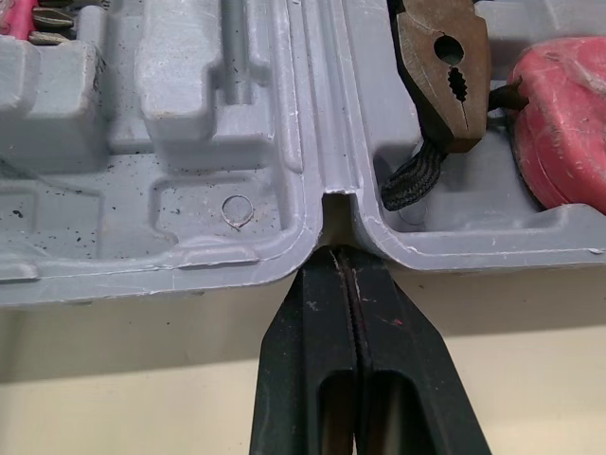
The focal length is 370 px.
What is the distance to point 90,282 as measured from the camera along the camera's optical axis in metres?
0.070

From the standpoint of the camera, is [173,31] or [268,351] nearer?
[268,351]

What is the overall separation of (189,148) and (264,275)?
0.142ft

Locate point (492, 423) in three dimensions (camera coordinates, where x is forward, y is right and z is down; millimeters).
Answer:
(93, 47, 49)

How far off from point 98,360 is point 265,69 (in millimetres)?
85

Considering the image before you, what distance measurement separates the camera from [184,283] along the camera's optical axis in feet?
0.246

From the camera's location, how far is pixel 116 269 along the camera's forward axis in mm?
74

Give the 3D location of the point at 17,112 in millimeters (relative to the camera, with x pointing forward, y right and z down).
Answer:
(86, -68, -27)

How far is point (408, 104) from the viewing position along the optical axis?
9.7cm

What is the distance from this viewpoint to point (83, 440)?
0.085m

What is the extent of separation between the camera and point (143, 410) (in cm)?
8.8

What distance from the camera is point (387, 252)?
7.9 centimetres

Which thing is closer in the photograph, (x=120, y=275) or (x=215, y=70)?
(x=120, y=275)

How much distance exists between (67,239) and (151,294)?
0.035m

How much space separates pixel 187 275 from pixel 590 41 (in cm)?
12.4

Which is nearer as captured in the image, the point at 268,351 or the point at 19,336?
the point at 268,351

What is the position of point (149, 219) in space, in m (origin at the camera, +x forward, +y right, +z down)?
(0.095, -0.040, -0.002)

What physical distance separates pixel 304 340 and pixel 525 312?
71mm

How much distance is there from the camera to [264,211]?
0.098 m

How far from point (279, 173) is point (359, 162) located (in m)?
0.020

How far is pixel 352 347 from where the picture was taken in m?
0.060
